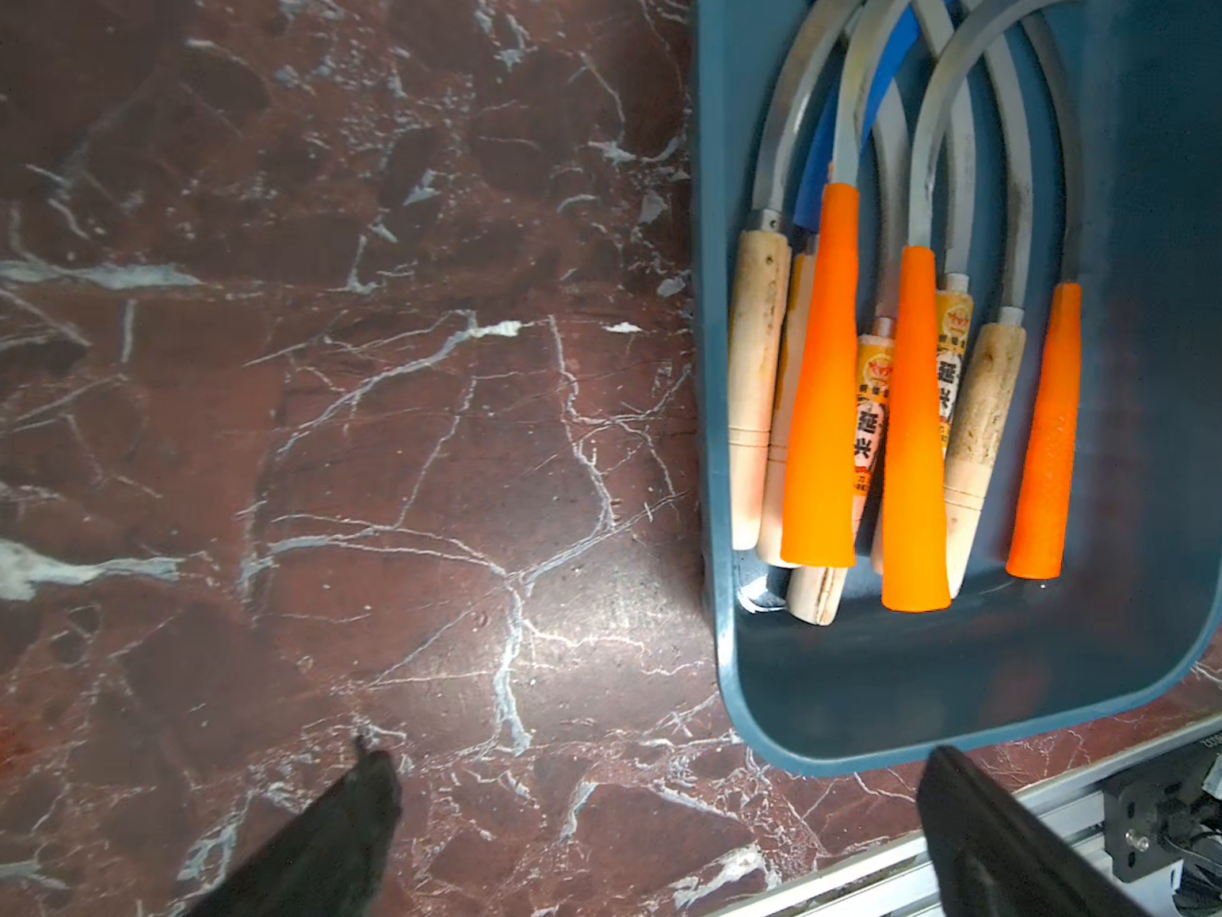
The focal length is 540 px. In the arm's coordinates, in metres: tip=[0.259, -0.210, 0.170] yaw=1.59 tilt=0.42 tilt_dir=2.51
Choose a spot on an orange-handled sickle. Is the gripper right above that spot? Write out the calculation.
Orange-handled sickle: pixel (817, 482)
Going straight down, the gripper lands at: (572, 539)
Offset right in the image ≈ 0.090 m
Offset up in the image ≈ 0.029 m
Image right, in the arm's axes = (cos(yaw), sin(yaw)) = (cos(1.59), sin(1.59)) = (-0.019, 1.000)
Image up, in the arm's axes = (-sin(yaw), cos(yaw)) = (-1.000, -0.019)
Move = offset right × image right + offset up × image up = 0.090 × (-0.019, 1.000) + 0.029 × (-1.000, -0.019) = (-0.031, 0.089) m
Target = tip + move = (0.259, -0.210) + (-0.031, 0.089) = (0.228, -0.121) m
Distance to move = √((-0.031)² + 0.089²) = 0.094 m
Lined up (within 0.02 m)? 0.094 ≥ 0.02, so no
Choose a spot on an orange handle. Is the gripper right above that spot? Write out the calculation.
Orange handle: pixel (1034, 561)
Going straight down, the gripper lands at: (572, 539)
Offset right in the image ≈ 0.239 m
Offset up in the image ≈ -0.023 m
Image right, in the arm's axes = (cos(yaw), sin(yaw)) = (cos(1.59), sin(1.59)) = (-0.019, 1.000)
Image up, in the arm's axes = (-sin(yaw), cos(yaw)) = (-1.000, -0.019)
Move = offset right × image right + offset up × image up = 0.239 × (-0.019, 1.000) + (-0.023) × (-1.000, -0.019) = (0.018, 0.239) m
Target = tip + move = (0.259, -0.210) + (0.018, 0.239) = (0.277, 0.029) m
Distance to move = √(0.018² + 0.239²) = 0.240 m
Lined up (within 0.02 m)? 0.240 ≥ 0.02, so no
